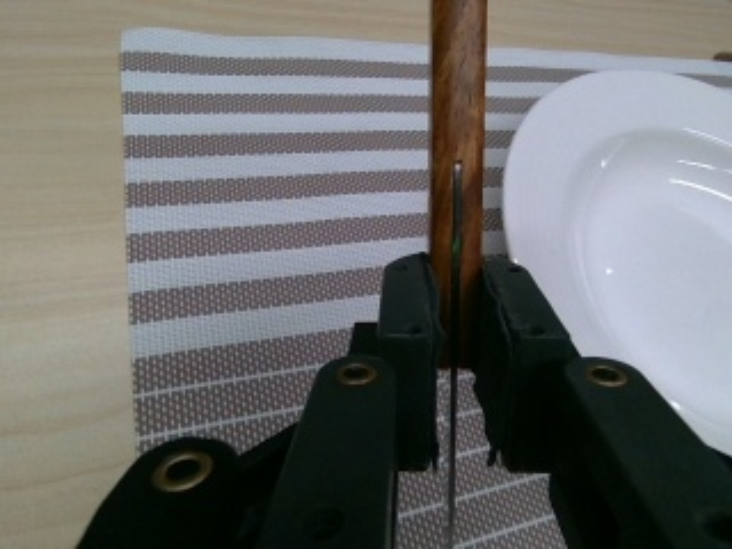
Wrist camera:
3D dist the plate at (705, 250) to the surface at (19, 124) = 28.7 cm.
depth at the surface at (19, 124) = 19.4 cm.
the plate at (705, 250) z distance from camera = 21.4 cm.
the surface at (28, 117) distance from viewpoint = 19.6 cm.
estimated depth of the surface at (703, 355) = 18.8 cm.
the surface at (97, 108) observed depth = 20.3 cm.
